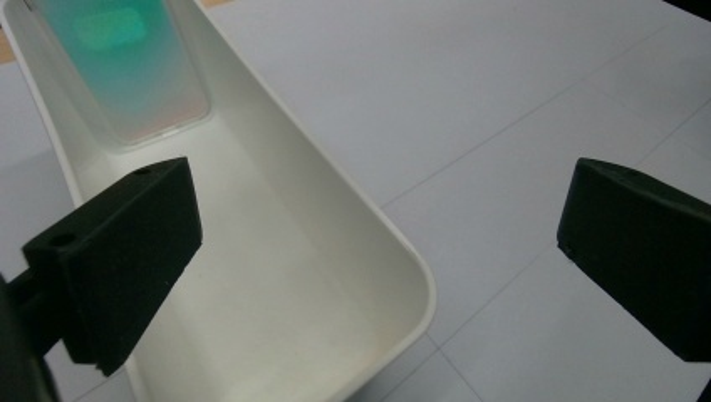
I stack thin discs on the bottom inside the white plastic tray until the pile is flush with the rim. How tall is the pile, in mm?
About 93 millimeters.
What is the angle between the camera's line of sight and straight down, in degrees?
About 34 degrees.
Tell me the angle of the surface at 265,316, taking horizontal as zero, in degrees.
About 1 degree.
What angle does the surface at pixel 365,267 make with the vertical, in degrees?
About 1 degree.
